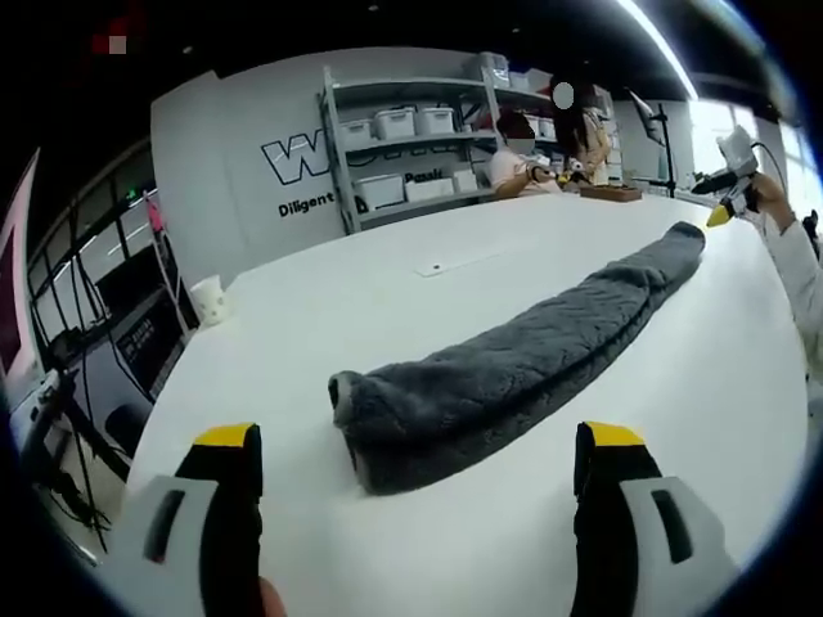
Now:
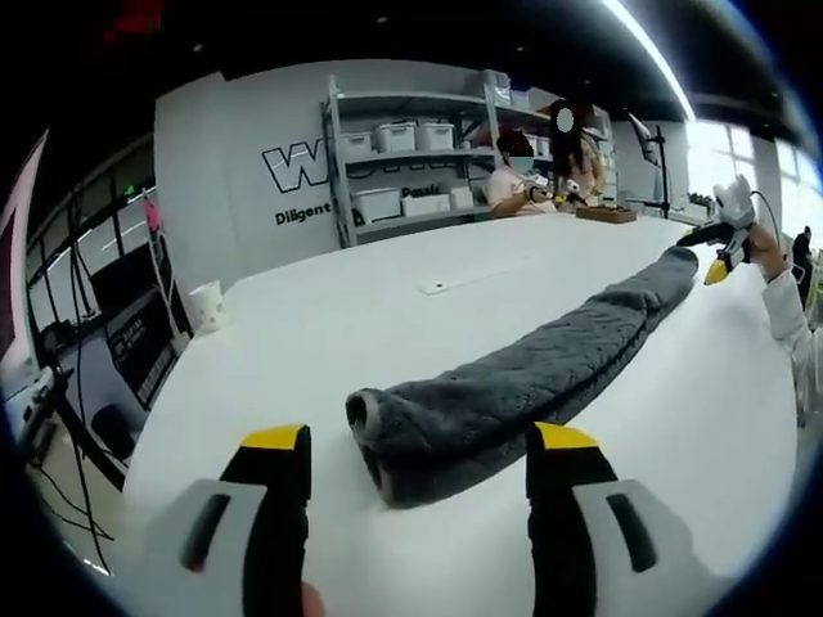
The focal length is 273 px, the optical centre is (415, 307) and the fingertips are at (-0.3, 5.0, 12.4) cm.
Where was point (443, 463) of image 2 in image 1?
[421, 449]
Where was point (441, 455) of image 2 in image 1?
[417, 440]
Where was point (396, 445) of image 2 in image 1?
[368, 429]
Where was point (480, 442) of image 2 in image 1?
[458, 427]
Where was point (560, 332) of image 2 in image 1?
[555, 310]
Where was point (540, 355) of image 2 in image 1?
[532, 334]
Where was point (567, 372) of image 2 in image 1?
[560, 352]
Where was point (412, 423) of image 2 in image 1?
[385, 406]
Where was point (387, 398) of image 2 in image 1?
[361, 380]
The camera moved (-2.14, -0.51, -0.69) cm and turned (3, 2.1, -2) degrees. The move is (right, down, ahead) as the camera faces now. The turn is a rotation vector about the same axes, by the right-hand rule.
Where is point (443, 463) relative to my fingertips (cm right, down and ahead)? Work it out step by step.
In image 1: (421, 449)
Lens distortion: too large to triangulate
Depth ≈ 14.1 cm
Right of the camera ≈ 1.6 cm
Down from the camera ≈ 9.2 cm
From the fingertips = (right, down, depth) - fingertips = (1.6, 9.2, 14.1) - (-0.3, 5.0, 12.4) = (1.9, 4.2, 1.7) cm
Between the fingers? no
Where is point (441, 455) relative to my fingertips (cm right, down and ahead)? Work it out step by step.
In image 1: (417, 440)
Lens distortion: too large to triangulate
Depth ≈ 14.1 cm
Right of the camera ≈ 1.5 cm
Down from the camera ≈ 8.6 cm
From the fingertips = (right, down, depth) - fingertips = (1.5, 8.6, 14.1) - (-0.3, 5.0, 12.4) = (1.8, 3.6, 1.7) cm
Between the fingers? no
